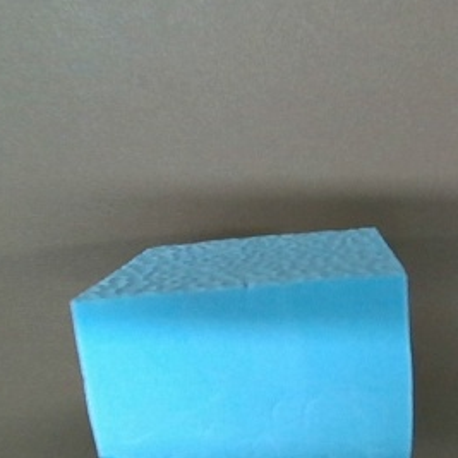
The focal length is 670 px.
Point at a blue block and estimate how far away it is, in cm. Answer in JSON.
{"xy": [244, 362], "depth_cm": 12.2}
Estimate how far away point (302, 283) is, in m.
0.120
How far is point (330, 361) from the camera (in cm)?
12.2
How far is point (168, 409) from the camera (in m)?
0.123
